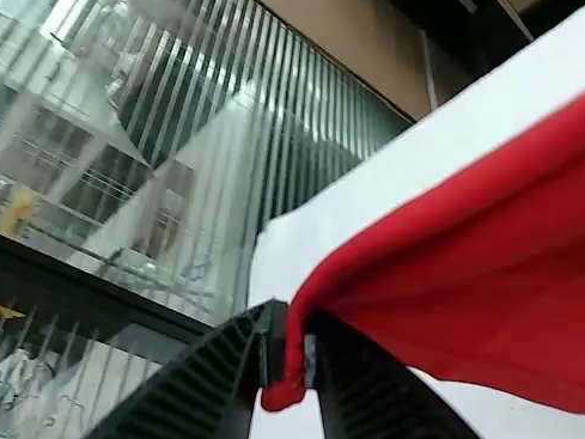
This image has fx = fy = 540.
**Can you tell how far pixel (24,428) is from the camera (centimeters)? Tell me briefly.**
Looks like 61.5 cm.

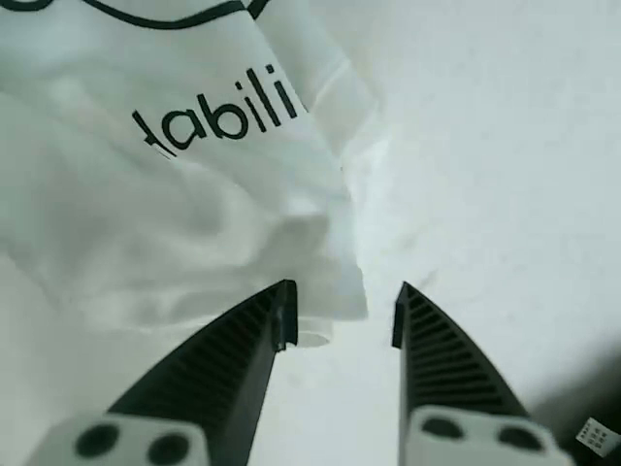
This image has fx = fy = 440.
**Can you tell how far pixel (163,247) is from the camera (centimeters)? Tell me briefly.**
Looks like 17.8 cm.

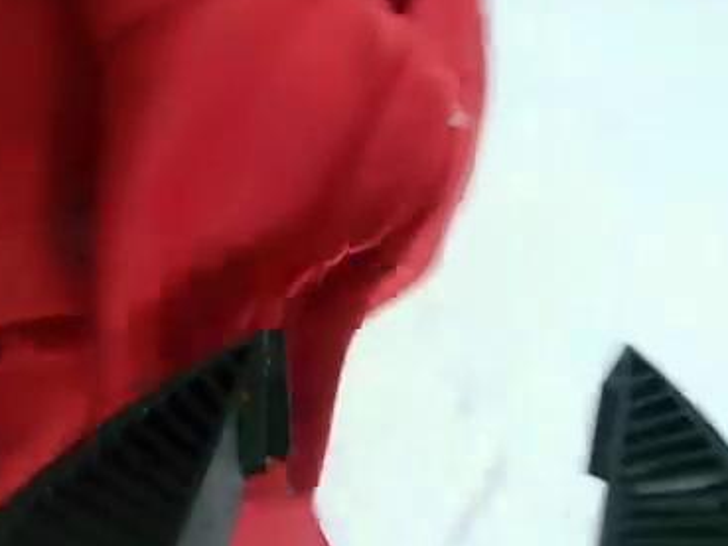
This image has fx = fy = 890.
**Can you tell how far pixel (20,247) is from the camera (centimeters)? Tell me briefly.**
Looks like 16.9 cm.

